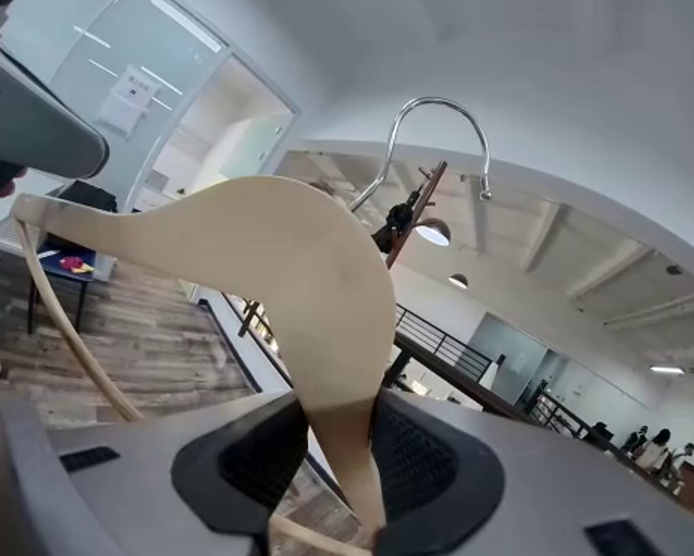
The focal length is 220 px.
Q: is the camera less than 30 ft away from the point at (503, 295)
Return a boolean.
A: true
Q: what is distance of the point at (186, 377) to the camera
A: about 4.3 ft
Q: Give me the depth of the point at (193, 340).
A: about 5.7 ft
